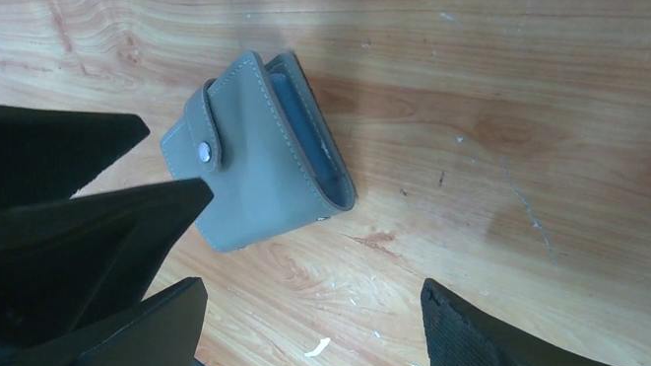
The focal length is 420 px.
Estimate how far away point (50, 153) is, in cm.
16.3
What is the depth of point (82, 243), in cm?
12.8
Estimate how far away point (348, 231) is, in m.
0.206
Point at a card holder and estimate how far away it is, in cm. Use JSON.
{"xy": [249, 141], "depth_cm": 18.9}
